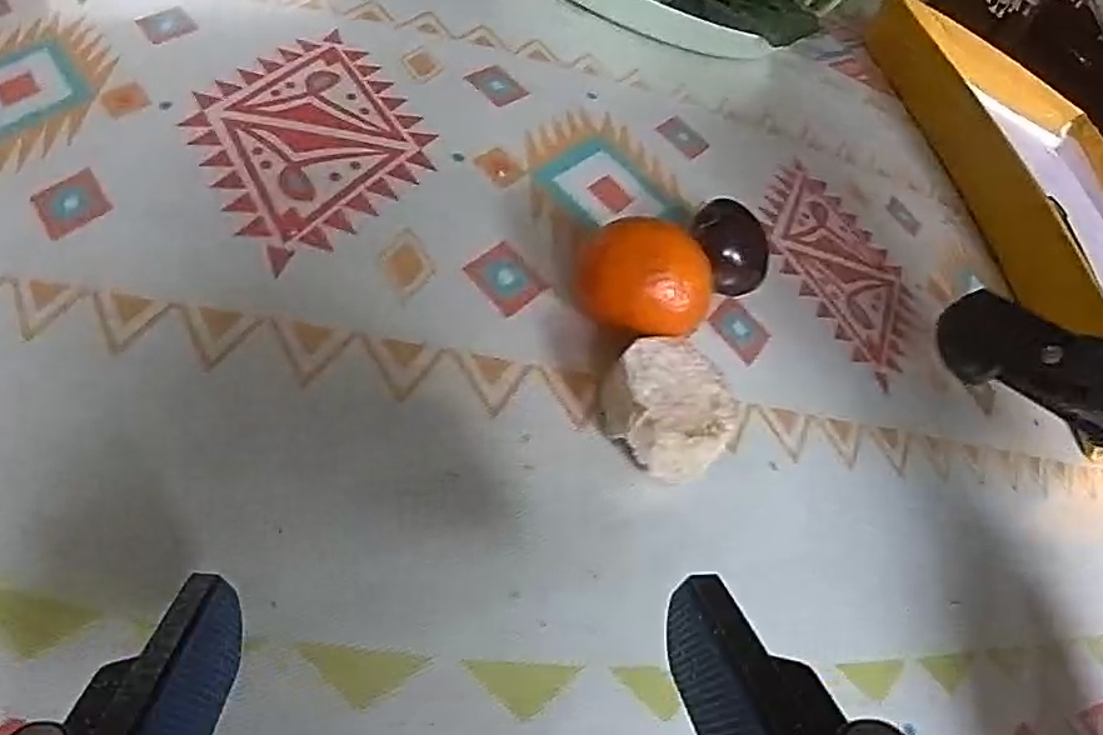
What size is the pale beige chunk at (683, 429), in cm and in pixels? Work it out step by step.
Actual size ≈ 3.2 cm
Endpoints: (677, 341), (687, 480)
Size in the image = √((687 − 677)² + (480 − 341)²) = 139 px
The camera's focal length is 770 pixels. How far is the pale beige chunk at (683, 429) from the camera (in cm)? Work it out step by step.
Depth = focal length × actual size / size in the image = 770 × 3.2 / 139 = 17.7 cm
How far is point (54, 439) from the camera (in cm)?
14.0
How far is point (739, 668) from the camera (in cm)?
8.7
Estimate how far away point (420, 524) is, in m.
0.153
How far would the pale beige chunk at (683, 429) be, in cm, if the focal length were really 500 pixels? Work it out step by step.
Depth = focal length × actual size / size in the image = 500 × 3.2 / 139 = 11.5 cm
